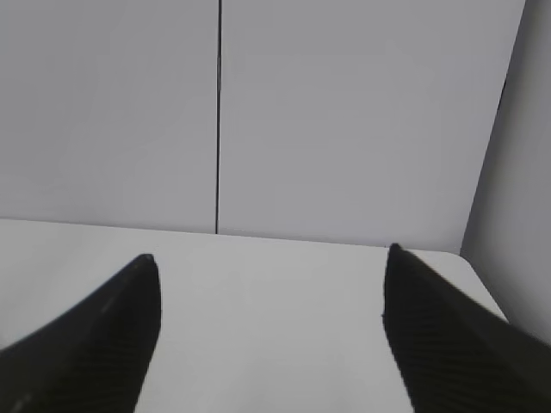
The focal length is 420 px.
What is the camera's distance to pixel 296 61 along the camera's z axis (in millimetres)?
582

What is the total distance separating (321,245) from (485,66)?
34.4cm

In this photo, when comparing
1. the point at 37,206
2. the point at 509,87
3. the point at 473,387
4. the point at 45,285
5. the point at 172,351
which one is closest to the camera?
the point at 473,387

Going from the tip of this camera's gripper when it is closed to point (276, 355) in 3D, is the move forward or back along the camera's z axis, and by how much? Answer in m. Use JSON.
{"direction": "forward", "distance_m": 0.327}

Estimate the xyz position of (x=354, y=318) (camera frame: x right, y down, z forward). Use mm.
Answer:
(92, 154, 511)

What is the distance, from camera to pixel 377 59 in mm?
579

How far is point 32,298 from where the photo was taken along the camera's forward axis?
1.656ft

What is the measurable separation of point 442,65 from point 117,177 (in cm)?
50.4

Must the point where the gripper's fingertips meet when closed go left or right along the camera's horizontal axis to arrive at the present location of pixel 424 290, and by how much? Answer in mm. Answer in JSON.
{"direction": "right", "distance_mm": 34}

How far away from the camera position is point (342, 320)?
0.506 metres

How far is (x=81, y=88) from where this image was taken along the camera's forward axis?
1.991 ft

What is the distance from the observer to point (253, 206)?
2.221 feet

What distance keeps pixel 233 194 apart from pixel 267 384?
1.051 feet

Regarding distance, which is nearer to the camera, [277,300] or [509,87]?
[277,300]

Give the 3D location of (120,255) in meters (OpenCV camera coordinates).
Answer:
(-0.222, 0.091, 0.600)

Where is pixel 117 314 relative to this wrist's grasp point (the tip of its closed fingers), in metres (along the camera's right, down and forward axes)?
(-0.033, 0.001, -0.031)

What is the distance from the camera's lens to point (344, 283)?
0.577 m

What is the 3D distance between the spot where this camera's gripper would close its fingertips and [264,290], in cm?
44.2

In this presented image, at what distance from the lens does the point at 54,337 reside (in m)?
0.078

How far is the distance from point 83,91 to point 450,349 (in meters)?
0.635

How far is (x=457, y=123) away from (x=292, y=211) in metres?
0.277

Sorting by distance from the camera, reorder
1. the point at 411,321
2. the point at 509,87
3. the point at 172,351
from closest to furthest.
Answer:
1. the point at 411,321
2. the point at 172,351
3. the point at 509,87

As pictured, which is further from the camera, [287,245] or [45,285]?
[287,245]

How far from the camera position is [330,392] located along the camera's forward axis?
1.344 feet

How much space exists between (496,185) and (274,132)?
345 mm

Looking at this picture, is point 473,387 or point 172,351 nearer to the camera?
point 473,387

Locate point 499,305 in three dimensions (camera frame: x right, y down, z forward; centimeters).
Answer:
(32.5, 16.7, 62.3)
